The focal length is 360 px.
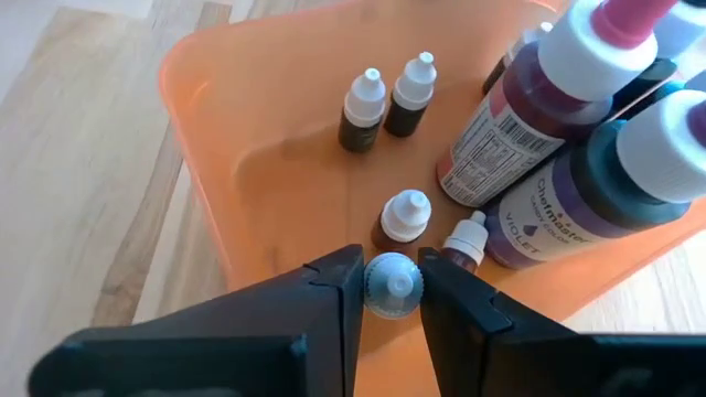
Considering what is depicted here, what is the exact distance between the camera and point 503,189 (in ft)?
0.489

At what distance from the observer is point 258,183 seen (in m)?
0.158

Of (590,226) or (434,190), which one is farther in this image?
(434,190)

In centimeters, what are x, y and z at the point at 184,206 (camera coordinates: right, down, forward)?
(-7.4, 0.3, 15.0)

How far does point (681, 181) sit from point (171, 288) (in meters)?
0.168

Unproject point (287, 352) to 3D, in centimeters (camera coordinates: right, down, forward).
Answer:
(-0.7, 1.5, 3.5)

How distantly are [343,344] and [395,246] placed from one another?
0.083 m

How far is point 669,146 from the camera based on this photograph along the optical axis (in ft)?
0.290

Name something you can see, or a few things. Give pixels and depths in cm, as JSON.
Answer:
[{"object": "tray floor", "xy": [255, 188], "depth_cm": 15.7}, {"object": "small bottle", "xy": [394, 282], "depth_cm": 9.0}]

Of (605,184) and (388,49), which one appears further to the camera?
(388,49)

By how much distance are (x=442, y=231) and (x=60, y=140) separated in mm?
172

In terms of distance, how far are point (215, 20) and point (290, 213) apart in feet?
0.378

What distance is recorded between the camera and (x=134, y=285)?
0.448 feet

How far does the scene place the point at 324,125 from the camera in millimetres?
169

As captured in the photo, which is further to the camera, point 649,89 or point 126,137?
point 126,137

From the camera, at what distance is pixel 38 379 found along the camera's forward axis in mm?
36

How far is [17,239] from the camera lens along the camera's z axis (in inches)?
5.37

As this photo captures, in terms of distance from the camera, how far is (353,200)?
16.2cm
